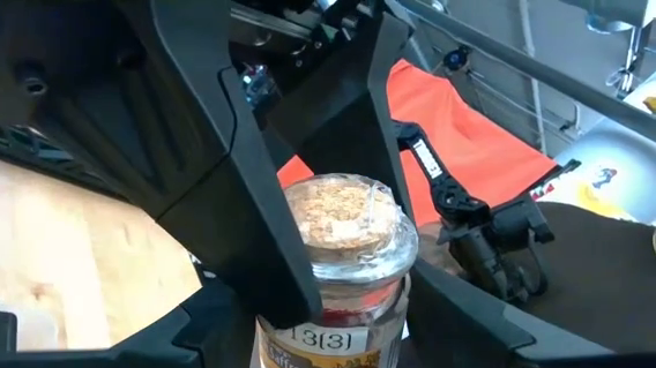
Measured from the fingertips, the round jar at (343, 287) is 1.2 inches away.
